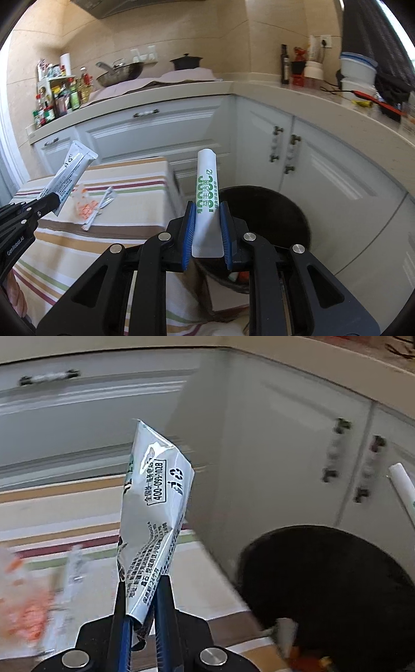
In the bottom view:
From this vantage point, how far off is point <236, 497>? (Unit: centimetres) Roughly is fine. ~89 cm
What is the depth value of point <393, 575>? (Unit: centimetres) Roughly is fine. ~45 cm
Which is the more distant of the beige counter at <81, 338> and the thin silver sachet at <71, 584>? the beige counter
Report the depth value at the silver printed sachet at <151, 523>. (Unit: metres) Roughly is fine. ~0.13 m
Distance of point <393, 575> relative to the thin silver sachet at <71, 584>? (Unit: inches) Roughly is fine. ~17 in
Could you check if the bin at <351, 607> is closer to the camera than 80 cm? yep
